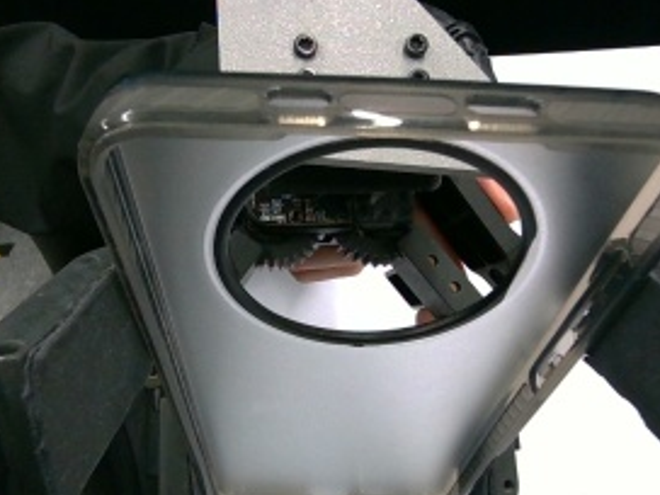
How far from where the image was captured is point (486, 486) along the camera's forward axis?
137mm

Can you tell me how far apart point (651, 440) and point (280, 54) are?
0.782ft

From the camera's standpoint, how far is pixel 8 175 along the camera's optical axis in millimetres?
295

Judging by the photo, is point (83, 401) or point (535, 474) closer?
point (83, 401)

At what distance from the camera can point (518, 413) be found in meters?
0.10

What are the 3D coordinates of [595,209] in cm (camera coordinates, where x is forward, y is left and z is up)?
(6.8, -3.4, 0.5)

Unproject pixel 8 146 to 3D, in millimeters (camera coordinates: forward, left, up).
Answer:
(289, 179, 56)

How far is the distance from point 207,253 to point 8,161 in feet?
0.91

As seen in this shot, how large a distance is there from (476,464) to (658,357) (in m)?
0.06

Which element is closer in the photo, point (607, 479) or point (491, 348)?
point (491, 348)

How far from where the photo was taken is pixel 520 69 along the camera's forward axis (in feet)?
1.61

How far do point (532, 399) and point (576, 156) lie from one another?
0.05 meters

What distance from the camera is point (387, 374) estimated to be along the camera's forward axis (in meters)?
0.10

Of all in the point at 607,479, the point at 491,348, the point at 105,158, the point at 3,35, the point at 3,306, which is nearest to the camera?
the point at 105,158

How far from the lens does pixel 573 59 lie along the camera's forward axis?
500 mm

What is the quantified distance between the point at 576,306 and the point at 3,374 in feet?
0.26

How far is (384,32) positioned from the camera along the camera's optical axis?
0.368 ft

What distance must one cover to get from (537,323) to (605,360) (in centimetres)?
1.7

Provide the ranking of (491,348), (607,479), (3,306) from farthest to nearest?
(3,306), (607,479), (491,348)

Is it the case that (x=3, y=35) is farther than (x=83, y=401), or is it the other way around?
(x=3, y=35)

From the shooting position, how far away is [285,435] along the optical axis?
0.380 ft

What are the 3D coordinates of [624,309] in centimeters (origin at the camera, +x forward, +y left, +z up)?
(8.4, -4.7, -1.0)

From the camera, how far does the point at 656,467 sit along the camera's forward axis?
0.756ft
